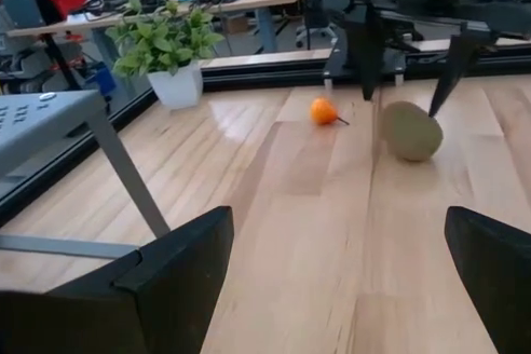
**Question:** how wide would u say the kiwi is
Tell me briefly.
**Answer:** The kiwi: about 6.5 cm.

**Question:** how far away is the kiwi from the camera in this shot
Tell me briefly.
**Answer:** I'd estimate 35.9 cm.

